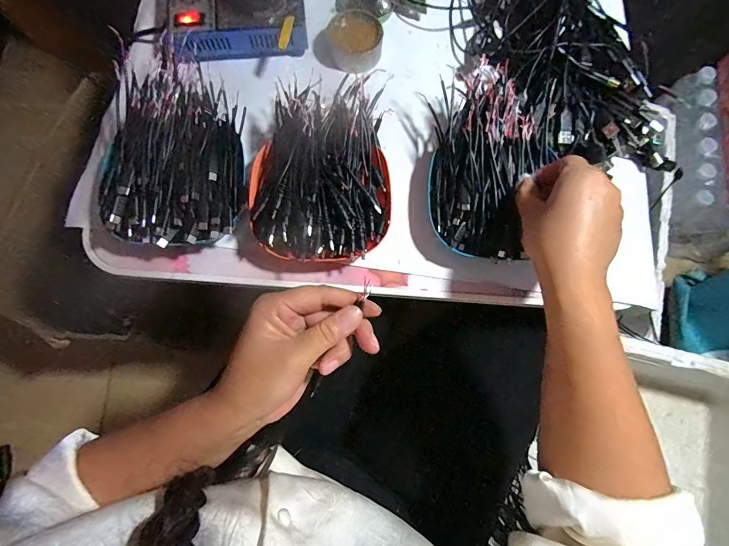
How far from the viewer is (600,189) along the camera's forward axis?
0.285 m

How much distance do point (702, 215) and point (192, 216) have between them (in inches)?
37.03

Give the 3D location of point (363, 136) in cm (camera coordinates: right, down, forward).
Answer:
(-0.1, -13.6, 37.4)

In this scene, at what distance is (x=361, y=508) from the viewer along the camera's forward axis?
29.5cm

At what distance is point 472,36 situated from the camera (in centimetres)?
46.1

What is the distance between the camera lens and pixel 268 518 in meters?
0.250

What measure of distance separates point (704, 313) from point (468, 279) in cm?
59.8

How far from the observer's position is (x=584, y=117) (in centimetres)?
38.3

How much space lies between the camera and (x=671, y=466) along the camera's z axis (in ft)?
2.134

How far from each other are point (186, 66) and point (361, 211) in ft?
0.775

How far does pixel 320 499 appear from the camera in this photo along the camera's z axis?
28.8 cm

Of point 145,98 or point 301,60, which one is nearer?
point 145,98

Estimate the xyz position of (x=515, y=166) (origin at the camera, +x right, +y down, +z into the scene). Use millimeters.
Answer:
(148, -105, 370)

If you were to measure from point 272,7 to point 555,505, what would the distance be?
535 millimetres

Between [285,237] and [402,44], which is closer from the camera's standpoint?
[285,237]

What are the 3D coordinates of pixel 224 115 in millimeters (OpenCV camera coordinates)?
(-143, -161, 384)

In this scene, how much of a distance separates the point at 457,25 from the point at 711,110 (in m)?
0.658

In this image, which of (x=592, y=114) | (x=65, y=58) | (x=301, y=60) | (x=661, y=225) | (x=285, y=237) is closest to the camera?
(x=285, y=237)

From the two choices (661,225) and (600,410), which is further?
(661,225)

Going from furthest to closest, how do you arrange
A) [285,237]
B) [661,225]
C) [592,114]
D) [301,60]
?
[661,225], [301,60], [592,114], [285,237]

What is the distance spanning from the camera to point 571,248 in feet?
0.928

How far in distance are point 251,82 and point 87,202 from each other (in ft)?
0.696

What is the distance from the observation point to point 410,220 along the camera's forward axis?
402 mm
